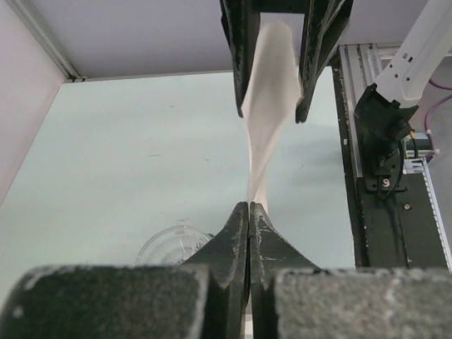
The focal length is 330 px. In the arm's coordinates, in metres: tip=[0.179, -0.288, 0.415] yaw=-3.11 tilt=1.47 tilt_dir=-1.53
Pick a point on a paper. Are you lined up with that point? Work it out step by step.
Paper: pixel (273, 94)
Going straight down, the gripper lands at: (290, 333)
Offset right in the image ≈ 0.015 m (as if seen from straight overhead; perspective puts the point's pixel left of the landing spot)
Offset up in the image ≈ 0.038 m
Image right, in the arm's axes = (cos(yaw), sin(yaw)) = (cos(-3.11), sin(-3.11)) = (-1.000, -0.032)
Image up, in the arm's axes = (-sin(yaw), cos(yaw)) = (0.032, -1.000)
Move = offset right · image right + offset up · image up = 0.015 · (-1.000, -0.032) + 0.038 · (0.032, -1.000) = (-0.014, -0.038) m
Target = tip + move = (0.179, -0.288) + (-0.014, -0.038) = (0.165, -0.326) m
Length of the move = √((-0.014)² + (-0.038)²) = 0.040 m
Lined up (within 0.02 m)? 0.040 ≥ 0.02, so no
